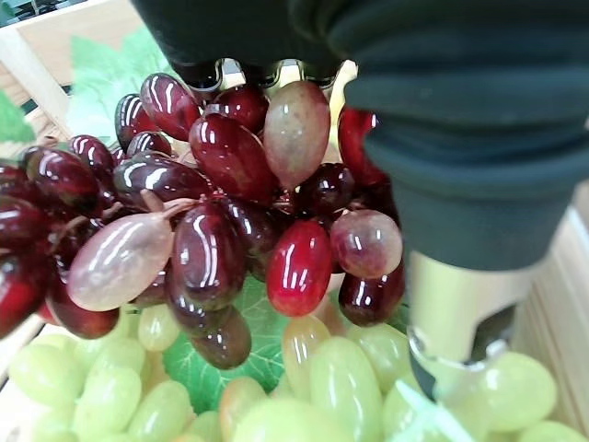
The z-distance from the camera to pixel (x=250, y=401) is 5 in.
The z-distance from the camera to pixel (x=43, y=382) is 5 in.
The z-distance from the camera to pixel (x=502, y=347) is 3 in.
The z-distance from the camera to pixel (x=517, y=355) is 4 in.
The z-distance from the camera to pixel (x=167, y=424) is 5 in.
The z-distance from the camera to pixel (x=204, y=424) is 5 in.
